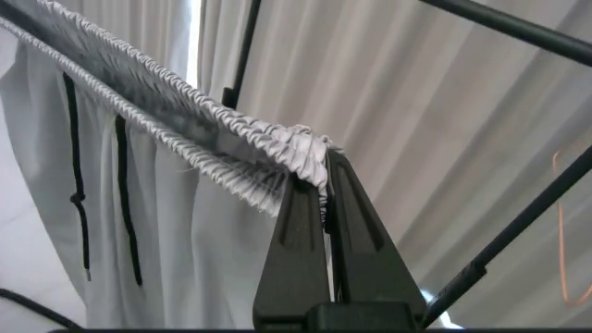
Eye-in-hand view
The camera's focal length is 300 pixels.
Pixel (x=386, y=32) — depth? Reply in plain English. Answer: It's about 1.21 m away.
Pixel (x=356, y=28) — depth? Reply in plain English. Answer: It's about 1.28 m away.
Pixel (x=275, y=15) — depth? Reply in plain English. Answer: It's about 1.51 m away.
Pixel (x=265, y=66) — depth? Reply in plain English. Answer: It's about 1.65 m away.
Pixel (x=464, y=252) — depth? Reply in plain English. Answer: It's about 1.24 m away.
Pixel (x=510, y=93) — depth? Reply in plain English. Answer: It's about 0.99 m away.
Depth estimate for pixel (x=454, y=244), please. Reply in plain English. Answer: About 1.23 m from the camera.
